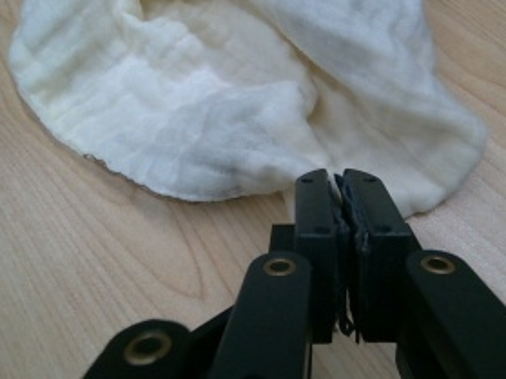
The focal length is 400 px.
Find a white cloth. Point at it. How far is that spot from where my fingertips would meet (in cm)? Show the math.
Where the fingertips would meet: pixel (333, 196), depth: about 11.2 cm
White cloth: pixel (223, 71), depth: about 13.0 cm
Forward = object depth - fingertip depth = 13.0 - 11.2 = 1.8 cm
Right of the fingertips: about -3.5 cm
Down from the fingertips: about -4.0 cm
Total distance = sqrt(forward^2 + right^2 + down^2) = sqrt(1.8^2 + (-3.5)^2 + (-4.0)^2) = 5.6 cm
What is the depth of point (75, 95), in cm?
13.0
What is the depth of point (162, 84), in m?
0.13
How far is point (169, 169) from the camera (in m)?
0.11
